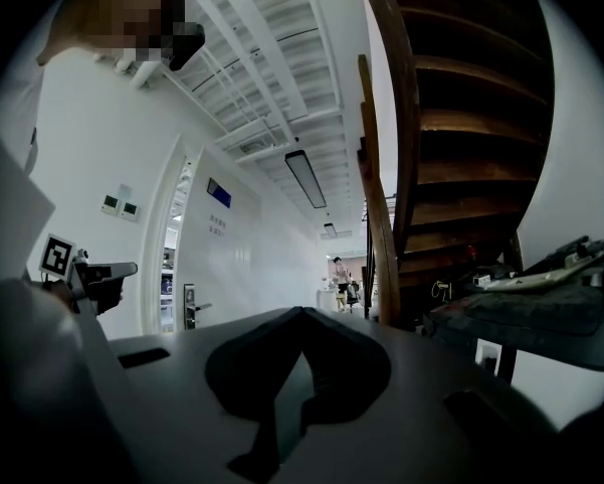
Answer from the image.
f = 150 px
Prompt: Estimate how far from the lens pixel <310, 176> is. Use m. No need to be exact.
Response: 1.6m

Prompt: Which one is more distant from the lens: pixel <296, 261> or pixel <283, 187>?
Response: Pixel <296, 261>

Prompt: I need the depth offset of pixel <269, 168> relative to pixel <237, 148>, please. Use m. No need to be exact.
Response: 0.5m

Prompt: How far is pixel <269, 290> from me, looking through this camera (m)? No need to be exact.
Response: 1.7m

